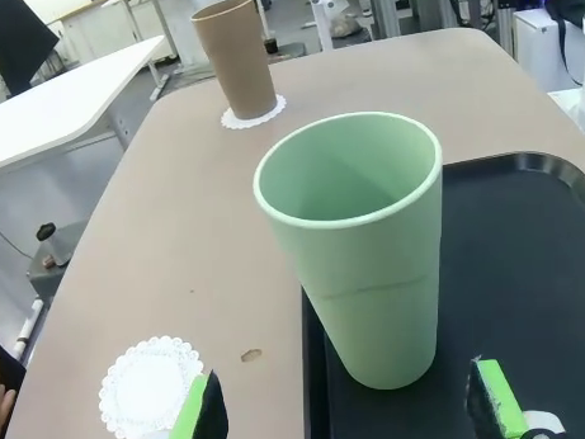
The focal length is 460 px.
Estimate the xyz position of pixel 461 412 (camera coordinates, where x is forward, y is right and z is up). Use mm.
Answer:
(255, 103, -121)

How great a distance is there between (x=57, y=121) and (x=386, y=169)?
966mm

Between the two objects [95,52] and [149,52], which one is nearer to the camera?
[149,52]

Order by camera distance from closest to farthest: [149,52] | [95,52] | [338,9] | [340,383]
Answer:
[340,383]
[149,52]
[338,9]
[95,52]

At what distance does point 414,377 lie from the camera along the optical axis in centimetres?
27.7

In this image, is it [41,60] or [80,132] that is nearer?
[80,132]

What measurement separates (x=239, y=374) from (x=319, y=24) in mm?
1853

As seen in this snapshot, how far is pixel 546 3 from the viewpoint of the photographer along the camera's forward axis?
1.668 m

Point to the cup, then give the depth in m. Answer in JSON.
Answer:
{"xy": [357, 249], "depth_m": 0.183}

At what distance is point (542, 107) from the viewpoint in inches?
18.82

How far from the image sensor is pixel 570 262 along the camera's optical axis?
1.015 ft

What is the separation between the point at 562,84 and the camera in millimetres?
1728

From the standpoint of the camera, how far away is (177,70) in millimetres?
3768

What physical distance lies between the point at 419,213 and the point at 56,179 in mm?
3274

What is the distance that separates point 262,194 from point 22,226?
2.902 metres

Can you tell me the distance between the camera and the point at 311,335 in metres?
0.319

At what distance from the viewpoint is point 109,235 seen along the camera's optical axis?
1.684 ft

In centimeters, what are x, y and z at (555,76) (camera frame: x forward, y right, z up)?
(171.5, 114.1, 63.3)
